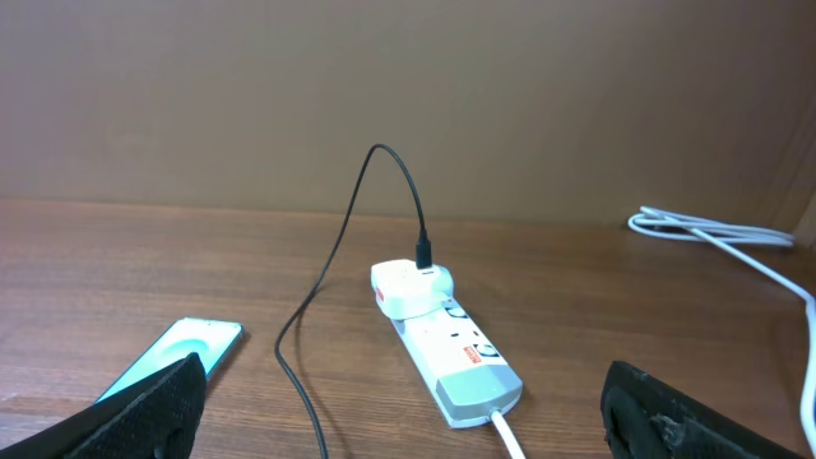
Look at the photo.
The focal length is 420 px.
**Which side of the fingers is the phone on, and how far over (cm)?**
17.9 cm to the left

**Along the gripper's pointing direction, would the phone lie beyond a 10 cm advance?**
yes

